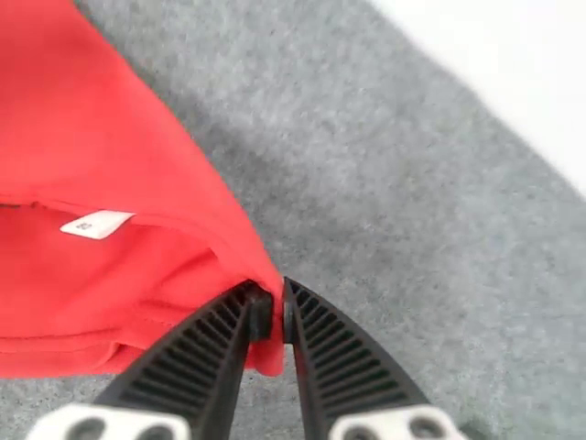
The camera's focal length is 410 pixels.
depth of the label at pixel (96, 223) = 17.2 centimetres
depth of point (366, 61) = 29.2 centimetres
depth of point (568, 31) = 24.8 centimetres
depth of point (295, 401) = 25.7 centimetres
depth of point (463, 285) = 30.8 centimetres
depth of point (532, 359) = 32.6 centimetres
